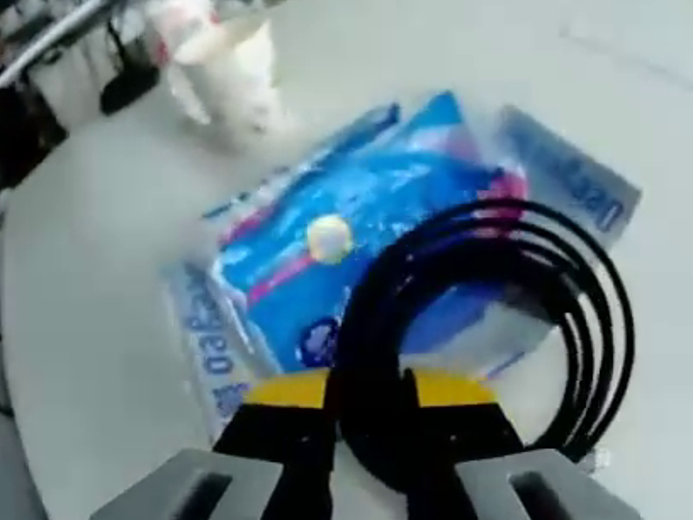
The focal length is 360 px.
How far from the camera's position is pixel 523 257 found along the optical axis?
129mm

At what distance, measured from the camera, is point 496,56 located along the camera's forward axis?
0.253 meters

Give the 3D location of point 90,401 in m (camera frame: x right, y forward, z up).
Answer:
(-0.137, 0.149, -0.083)

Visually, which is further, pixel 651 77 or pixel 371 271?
pixel 651 77

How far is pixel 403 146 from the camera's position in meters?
0.149

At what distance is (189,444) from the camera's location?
13.2 centimetres

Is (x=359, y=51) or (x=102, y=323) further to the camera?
(x=359, y=51)

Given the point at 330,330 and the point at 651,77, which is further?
the point at 651,77

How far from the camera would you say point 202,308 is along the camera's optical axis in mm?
145

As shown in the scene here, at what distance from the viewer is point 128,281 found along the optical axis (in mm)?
192

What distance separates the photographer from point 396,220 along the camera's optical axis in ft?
0.482

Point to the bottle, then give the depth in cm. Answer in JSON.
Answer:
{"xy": [177, 11], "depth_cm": 19.1}

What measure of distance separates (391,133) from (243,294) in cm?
9.2

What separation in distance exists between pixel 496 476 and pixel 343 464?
7.8 centimetres

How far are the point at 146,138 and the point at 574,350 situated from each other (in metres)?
0.360

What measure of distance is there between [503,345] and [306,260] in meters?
0.081

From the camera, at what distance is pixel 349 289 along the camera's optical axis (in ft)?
0.459

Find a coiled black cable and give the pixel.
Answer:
[520, 294]

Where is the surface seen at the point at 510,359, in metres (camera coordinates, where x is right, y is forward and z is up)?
(0.059, 0.119, -0.038)
